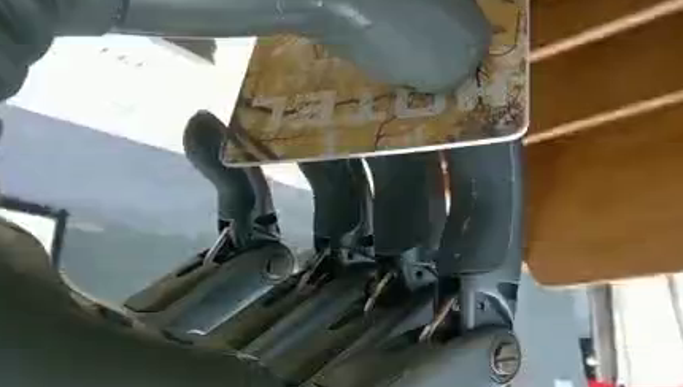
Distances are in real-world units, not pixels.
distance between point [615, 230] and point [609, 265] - 1.2 centimeters
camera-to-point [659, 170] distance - 20.6 centimeters
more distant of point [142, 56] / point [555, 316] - point [555, 316]
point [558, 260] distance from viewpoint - 22.0 centimeters
